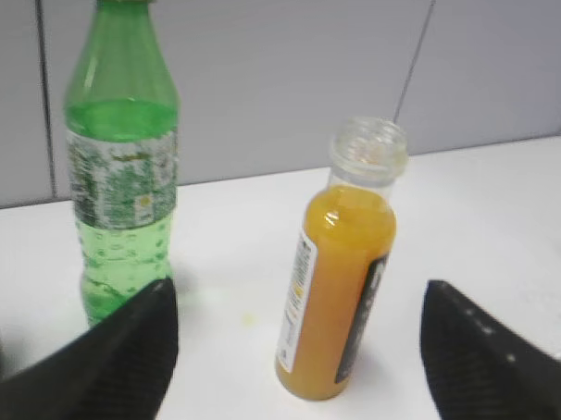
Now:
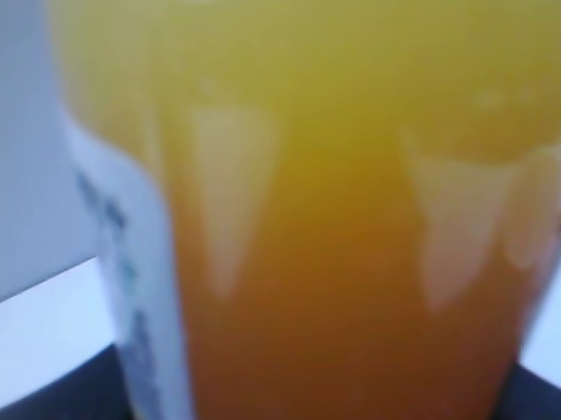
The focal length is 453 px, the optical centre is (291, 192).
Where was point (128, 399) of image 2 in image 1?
on the gripper
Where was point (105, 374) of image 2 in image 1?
on the gripper
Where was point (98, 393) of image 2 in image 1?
on the gripper
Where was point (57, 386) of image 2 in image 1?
on the gripper
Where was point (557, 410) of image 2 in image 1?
on the gripper
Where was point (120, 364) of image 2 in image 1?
on the gripper
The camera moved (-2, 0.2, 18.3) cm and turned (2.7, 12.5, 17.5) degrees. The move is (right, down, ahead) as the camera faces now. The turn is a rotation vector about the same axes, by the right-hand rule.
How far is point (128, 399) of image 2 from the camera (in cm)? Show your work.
Same point in image 1: it moves with the camera, so can't triangulate
Estimated depth ~ 7.0 cm
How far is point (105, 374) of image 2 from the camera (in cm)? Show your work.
Same point in image 1: it moves with the camera, so can't triangulate
Estimated depth ~ 7.6 cm
